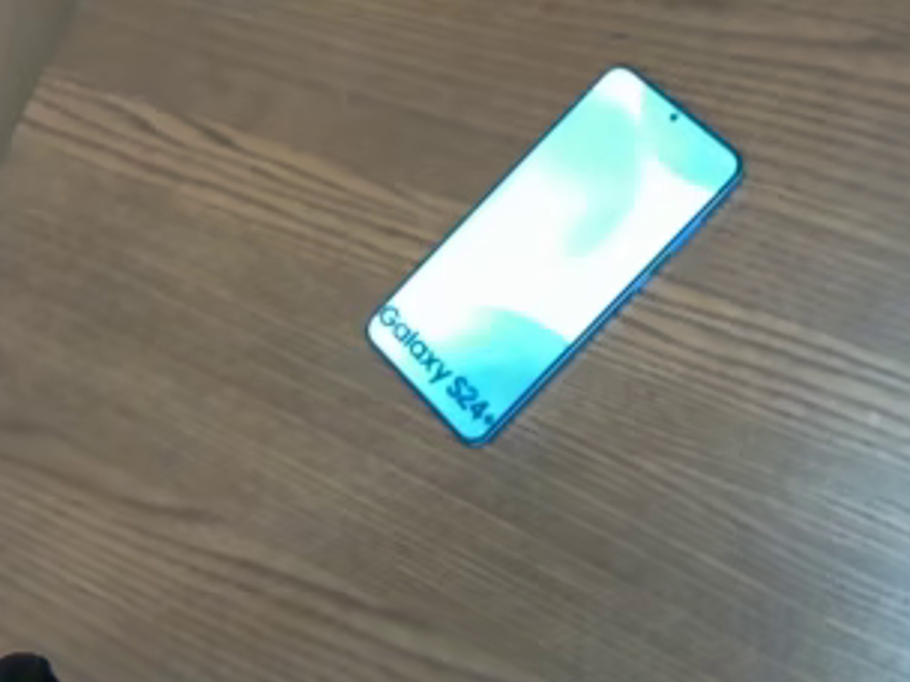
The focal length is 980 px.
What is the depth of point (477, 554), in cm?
39.1
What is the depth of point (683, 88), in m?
0.406
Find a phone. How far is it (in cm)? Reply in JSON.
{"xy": [621, 180], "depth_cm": 39.6}
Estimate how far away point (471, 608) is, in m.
0.388
